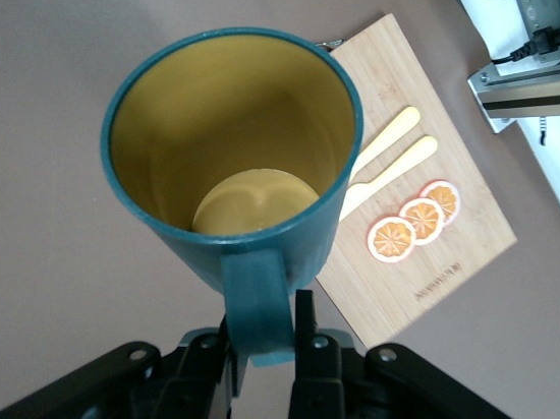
Hey, which is nearer the camera, the bamboo cutting board at (x=379, y=296) or the handle at (x=255, y=284)?
handle
Depth estimate for the cup, please. Measure in millimeters. A rough figure will do. Digits only.
180
If you stretched a string from the bamboo cutting board at (x=379, y=296) straight to the handle at (x=255, y=284), how long would it be? Measure in millimeters. A rough figure will do. Digits only.
402
Can I get the width of the handle at (x=255, y=284)? Measure in millimeters. A rough figure will do. Digits only.
17
